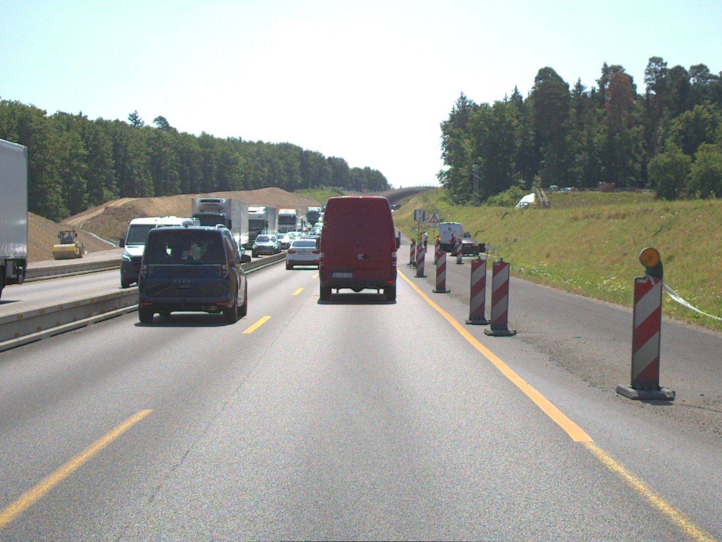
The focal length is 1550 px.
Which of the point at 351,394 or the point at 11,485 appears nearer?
the point at 11,485

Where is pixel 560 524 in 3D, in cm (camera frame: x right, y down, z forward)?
(111, 140, 860)

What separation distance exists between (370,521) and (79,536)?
5.26 feet

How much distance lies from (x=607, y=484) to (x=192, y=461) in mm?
2926

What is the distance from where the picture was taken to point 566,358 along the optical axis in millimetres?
20659

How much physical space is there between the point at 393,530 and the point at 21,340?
14.3m

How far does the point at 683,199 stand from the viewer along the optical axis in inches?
2840

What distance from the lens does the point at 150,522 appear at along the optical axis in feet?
28.0

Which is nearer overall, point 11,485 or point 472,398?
point 11,485

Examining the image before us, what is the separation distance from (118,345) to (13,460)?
1179cm

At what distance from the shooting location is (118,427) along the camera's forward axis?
1294 centimetres

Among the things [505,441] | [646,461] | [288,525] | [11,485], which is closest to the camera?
[288,525]

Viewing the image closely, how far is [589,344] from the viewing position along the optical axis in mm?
23601

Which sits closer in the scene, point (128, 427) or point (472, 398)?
point (128, 427)

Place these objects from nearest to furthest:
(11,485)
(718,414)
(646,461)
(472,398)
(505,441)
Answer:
1. (11,485)
2. (646,461)
3. (505,441)
4. (718,414)
5. (472,398)

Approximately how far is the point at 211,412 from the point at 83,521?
218 inches

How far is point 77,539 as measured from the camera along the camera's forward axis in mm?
7954

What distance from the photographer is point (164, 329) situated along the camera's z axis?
86.8ft

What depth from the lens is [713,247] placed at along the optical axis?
51446mm

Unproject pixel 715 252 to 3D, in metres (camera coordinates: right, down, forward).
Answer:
(11.56, -0.59, 50.42)

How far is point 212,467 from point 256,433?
74.4 inches

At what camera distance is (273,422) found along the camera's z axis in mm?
13180

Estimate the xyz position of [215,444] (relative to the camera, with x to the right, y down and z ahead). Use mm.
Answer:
(-1109, 1309, 11786)
